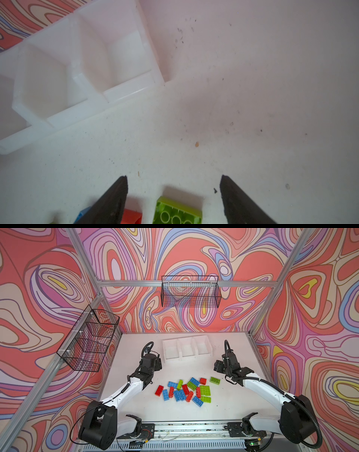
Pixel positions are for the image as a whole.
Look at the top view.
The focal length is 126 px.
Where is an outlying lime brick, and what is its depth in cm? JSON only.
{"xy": [179, 211], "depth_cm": 17.5}
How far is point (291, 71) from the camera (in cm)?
20.2
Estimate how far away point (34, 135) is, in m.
0.243
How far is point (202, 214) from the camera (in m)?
0.181
